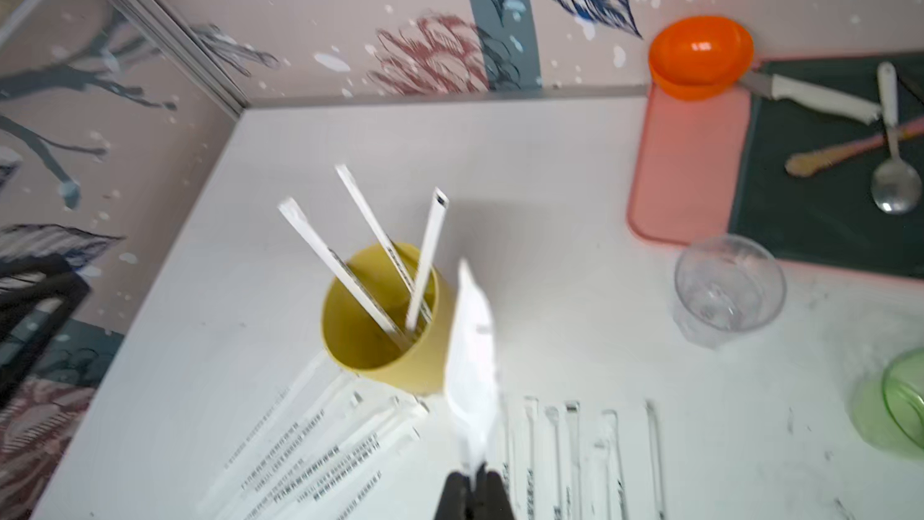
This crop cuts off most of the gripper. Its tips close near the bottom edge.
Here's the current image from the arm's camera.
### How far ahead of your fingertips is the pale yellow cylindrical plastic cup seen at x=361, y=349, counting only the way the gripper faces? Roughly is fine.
approx. 27 cm

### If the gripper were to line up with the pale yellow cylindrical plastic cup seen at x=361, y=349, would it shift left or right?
left

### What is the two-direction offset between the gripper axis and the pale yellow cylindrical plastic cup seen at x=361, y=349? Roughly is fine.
11 cm left; 18 cm down

